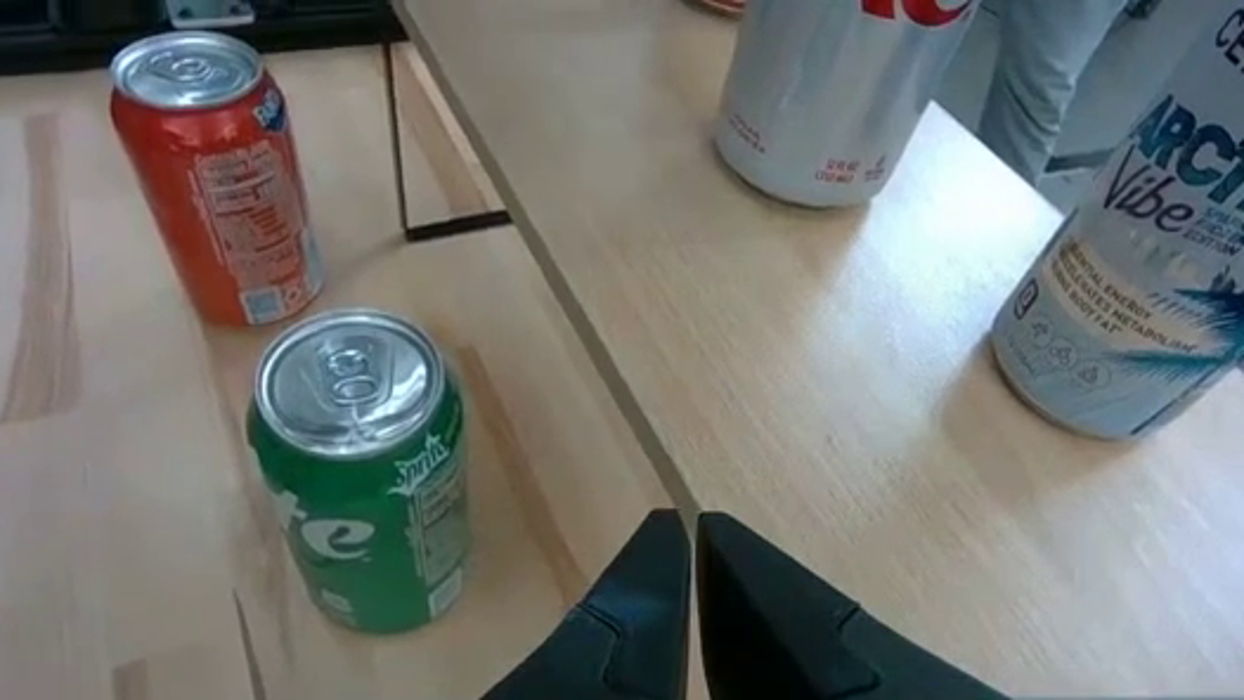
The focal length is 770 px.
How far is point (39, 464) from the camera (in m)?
0.321
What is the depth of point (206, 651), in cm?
28.7
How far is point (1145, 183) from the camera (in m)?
0.175
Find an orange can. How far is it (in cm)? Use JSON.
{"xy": [214, 176], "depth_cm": 30.5}
